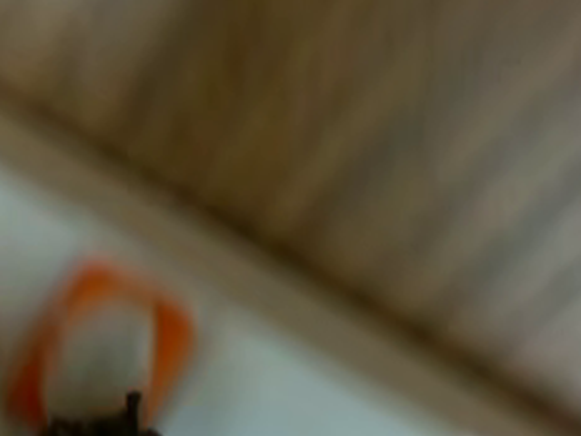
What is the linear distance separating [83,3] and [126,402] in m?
0.05

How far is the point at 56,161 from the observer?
9.7 cm

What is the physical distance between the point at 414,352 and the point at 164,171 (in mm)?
42

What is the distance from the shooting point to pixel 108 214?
0.312ft

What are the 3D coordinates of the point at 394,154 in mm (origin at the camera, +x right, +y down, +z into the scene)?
(13, -8, 109)

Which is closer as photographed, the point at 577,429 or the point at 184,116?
the point at 184,116

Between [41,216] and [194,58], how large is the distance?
29mm

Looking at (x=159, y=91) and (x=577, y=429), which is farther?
(x=577, y=429)

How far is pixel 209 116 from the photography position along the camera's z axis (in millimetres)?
106

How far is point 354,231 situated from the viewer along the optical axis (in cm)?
11.4

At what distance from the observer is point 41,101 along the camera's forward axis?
4.07 inches

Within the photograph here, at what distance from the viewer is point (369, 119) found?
107mm

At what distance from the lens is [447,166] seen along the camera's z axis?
11.0cm

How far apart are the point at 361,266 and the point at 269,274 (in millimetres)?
14

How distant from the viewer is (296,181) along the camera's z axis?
11.0 centimetres

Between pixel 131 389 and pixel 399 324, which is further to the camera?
pixel 399 324

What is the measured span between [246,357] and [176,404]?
1.0 cm

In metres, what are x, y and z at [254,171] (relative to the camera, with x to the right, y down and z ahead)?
(-0.005, -0.006, 0.109)

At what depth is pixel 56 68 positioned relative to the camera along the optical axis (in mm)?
102

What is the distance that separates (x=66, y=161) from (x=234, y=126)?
2.2cm

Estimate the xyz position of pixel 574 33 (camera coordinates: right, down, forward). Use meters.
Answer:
(0.033, -0.022, 0.103)
